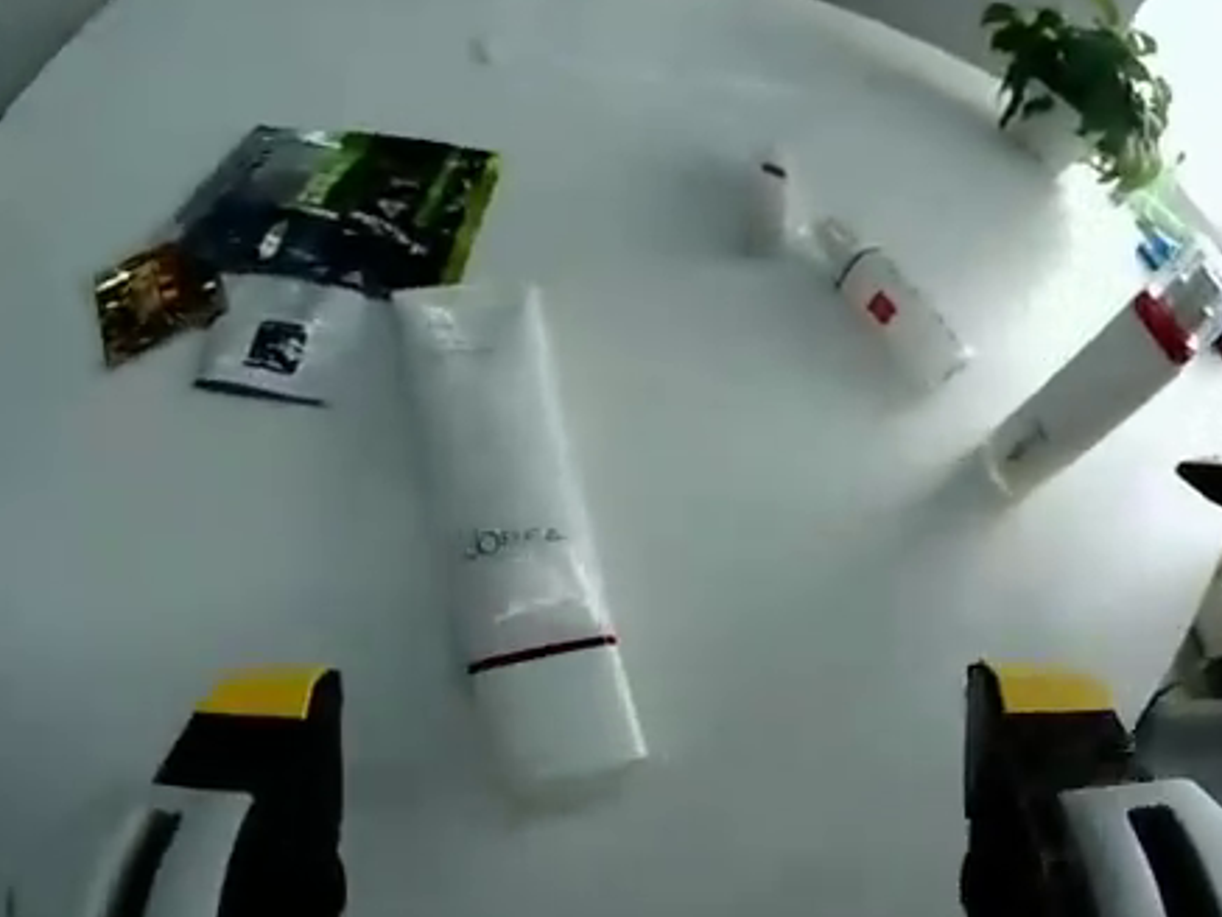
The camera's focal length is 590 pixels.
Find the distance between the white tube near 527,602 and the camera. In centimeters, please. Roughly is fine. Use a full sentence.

The white tube near 527,602 is at a depth of 15 centimeters.

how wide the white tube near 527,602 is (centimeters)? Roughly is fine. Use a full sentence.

From the image, the width of the white tube near 527,602 is estimated at 4 centimeters.

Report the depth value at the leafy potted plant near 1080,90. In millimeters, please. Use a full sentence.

The depth of the leafy potted plant near 1080,90 is 634 millimeters.

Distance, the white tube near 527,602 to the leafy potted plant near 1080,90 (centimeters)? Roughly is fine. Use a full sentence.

From the white tube near 527,602 to the leafy potted plant near 1080,90 it is 99 centimeters.

